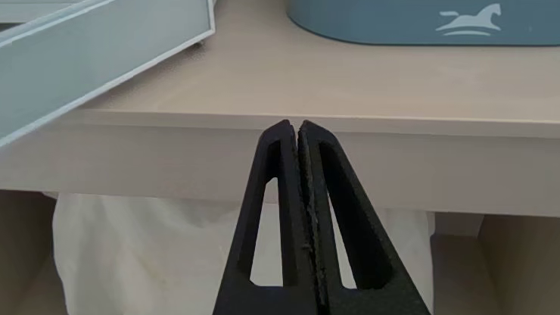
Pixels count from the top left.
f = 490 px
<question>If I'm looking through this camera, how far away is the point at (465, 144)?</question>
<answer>15.5 inches.</answer>
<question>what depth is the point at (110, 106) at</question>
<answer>15.7 inches.</answer>
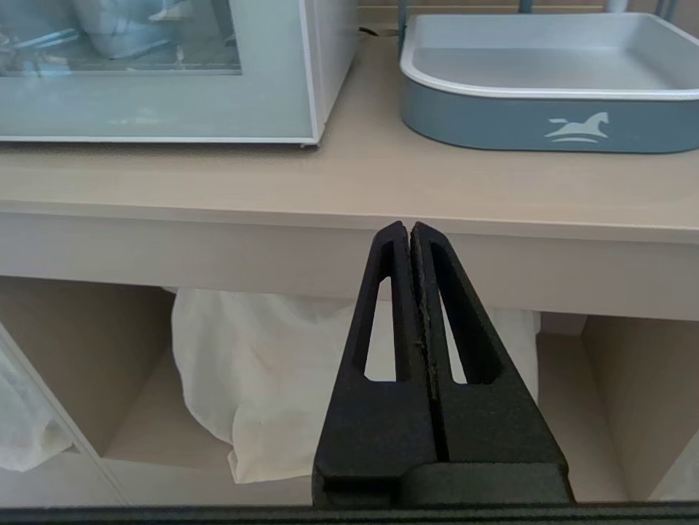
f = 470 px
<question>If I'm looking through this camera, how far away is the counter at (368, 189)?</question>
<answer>16.3 inches.</answer>
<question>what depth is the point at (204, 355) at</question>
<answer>27.2 inches.</answer>
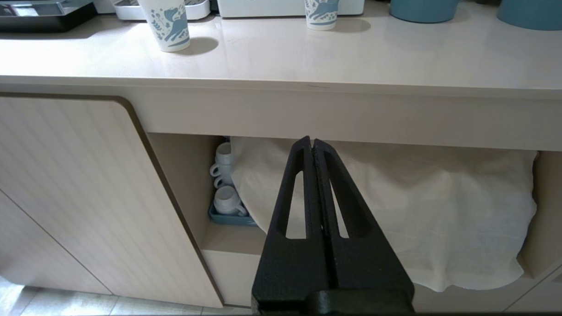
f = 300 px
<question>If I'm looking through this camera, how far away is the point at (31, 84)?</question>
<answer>18.6 inches.</answer>
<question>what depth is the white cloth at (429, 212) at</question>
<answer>26.2 inches.</answer>
